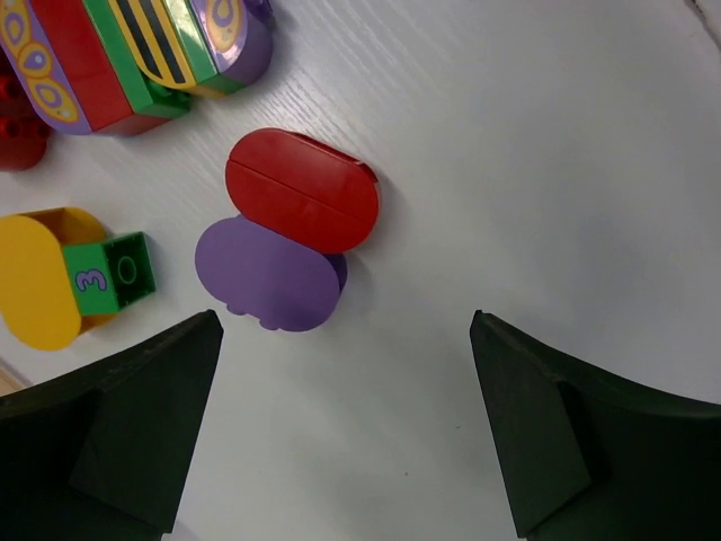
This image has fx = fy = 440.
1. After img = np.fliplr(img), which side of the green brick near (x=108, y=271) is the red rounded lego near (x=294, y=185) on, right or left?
Left
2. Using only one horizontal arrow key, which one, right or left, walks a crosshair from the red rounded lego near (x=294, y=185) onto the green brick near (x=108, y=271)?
Left
